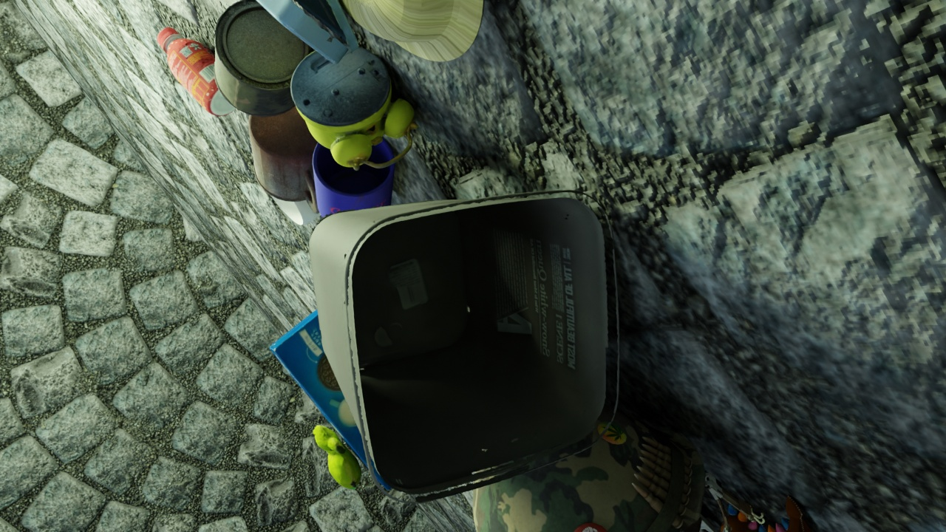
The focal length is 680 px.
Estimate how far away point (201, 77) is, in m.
0.89
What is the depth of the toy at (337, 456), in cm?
87.4
